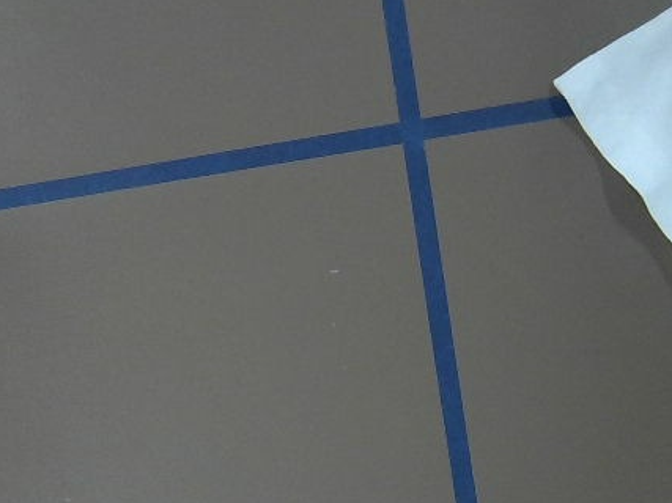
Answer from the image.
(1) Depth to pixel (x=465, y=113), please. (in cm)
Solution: about 34.5 centimetres
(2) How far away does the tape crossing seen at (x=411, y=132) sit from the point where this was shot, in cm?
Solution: about 34.6 centimetres
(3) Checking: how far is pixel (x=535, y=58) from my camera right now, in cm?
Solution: about 34.4 centimetres
